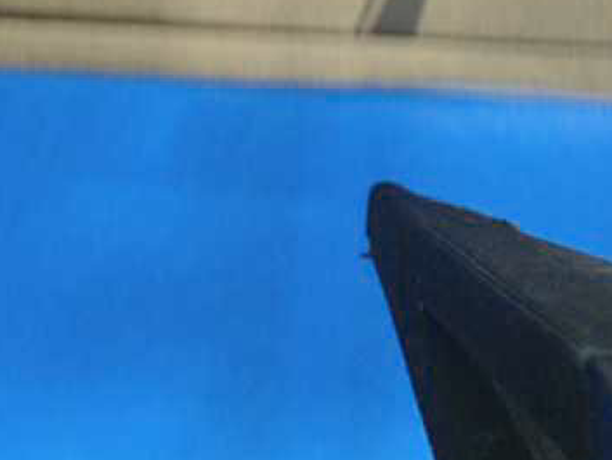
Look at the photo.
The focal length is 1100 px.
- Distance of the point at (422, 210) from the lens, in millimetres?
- About 146 mm.
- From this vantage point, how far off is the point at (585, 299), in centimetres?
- About 11.2 cm.
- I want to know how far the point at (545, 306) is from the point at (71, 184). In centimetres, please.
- About 10.4 cm.
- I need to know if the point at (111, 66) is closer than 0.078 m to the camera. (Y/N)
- N.
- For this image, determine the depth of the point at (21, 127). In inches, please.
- About 7.4 in.
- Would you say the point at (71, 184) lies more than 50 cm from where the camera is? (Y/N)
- N.
